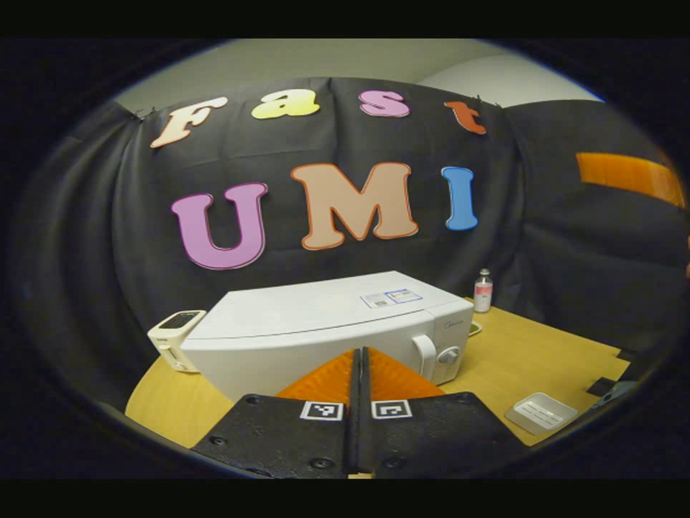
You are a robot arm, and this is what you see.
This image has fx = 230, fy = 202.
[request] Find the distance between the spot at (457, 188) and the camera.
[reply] Approximately 688 mm.
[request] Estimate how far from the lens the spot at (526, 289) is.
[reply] Approximately 773 mm.
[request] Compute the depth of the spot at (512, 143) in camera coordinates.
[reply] Approximately 643 mm.
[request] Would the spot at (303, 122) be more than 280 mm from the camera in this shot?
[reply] Yes.
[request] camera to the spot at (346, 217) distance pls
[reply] Approximately 639 mm.
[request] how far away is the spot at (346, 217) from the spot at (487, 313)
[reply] Approximately 596 mm.
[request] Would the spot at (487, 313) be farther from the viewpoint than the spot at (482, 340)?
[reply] Yes.
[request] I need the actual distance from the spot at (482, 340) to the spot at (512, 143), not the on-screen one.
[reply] Approximately 871 mm.
